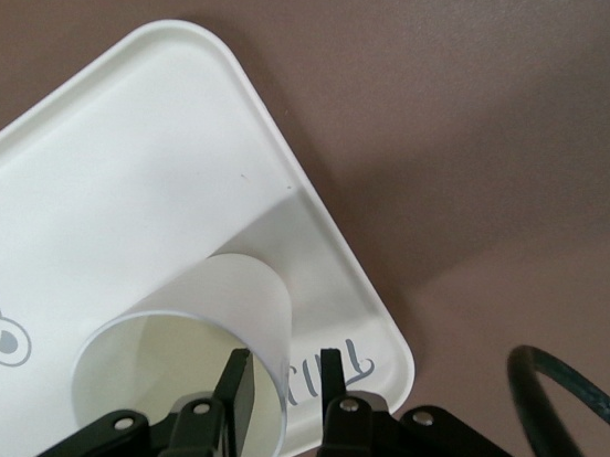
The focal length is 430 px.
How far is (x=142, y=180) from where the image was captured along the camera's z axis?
0.211 m

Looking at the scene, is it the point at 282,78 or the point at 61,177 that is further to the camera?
the point at 61,177

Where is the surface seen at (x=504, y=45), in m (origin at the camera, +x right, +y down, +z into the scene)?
(0.086, -0.079, 0.178)

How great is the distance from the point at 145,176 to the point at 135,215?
0.85 inches

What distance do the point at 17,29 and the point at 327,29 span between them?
14.8 cm

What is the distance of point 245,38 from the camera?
19.0 centimetres

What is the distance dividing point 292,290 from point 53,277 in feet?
0.426

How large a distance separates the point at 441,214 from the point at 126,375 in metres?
0.155

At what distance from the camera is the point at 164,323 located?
0.661 feet

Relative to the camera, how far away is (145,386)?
18.2 cm

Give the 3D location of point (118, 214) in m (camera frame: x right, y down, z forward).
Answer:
(-0.094, -0.007, 0.217)

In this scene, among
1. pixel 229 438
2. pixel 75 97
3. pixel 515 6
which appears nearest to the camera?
pixel 229 438

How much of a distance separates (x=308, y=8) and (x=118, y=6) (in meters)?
0.087

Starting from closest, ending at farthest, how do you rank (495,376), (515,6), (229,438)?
(229,438) → (515,6) → (495,376)

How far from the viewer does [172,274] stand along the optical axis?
0.223 m

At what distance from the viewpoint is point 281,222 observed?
0.209 m

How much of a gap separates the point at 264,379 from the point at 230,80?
129mm

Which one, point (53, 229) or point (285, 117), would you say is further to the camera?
point (53, 229)

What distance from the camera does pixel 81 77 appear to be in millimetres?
192

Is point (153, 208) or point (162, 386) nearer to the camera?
point (162, 386)

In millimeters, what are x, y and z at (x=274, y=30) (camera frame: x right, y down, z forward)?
(-14, -89, 188)

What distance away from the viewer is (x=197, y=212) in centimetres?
21.2

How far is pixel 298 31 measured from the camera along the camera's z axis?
0.187 meters
